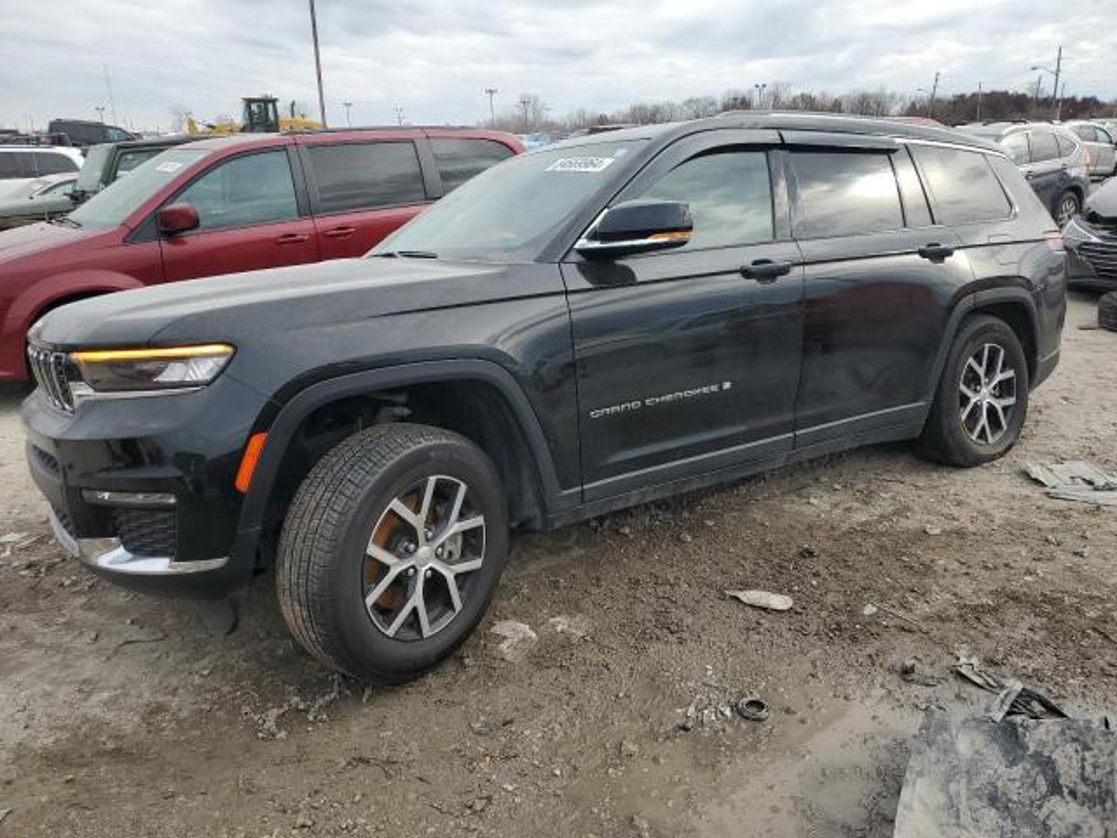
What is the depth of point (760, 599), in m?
3.133
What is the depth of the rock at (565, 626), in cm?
302.5
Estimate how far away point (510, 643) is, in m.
2.949
